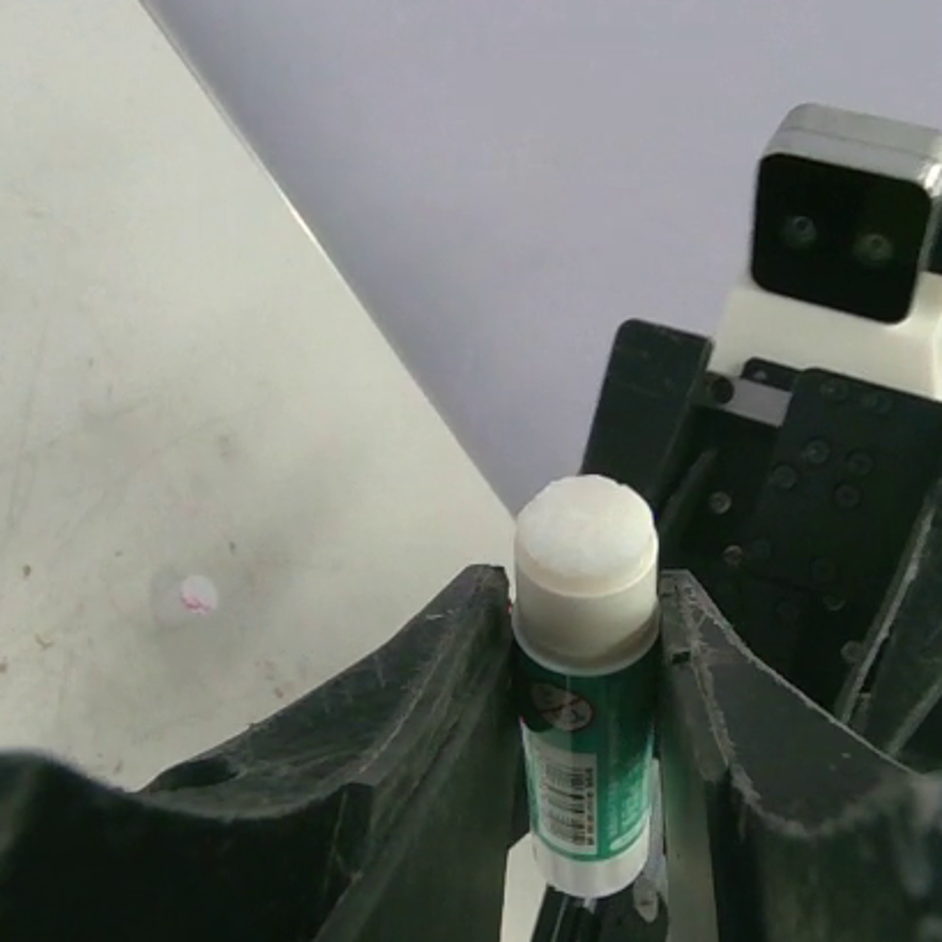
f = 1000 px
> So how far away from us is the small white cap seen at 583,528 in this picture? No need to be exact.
12 cm.
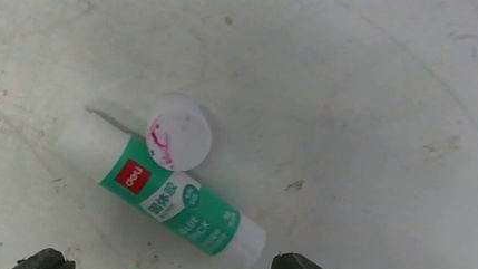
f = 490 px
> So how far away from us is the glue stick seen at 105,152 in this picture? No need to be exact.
15 cm.
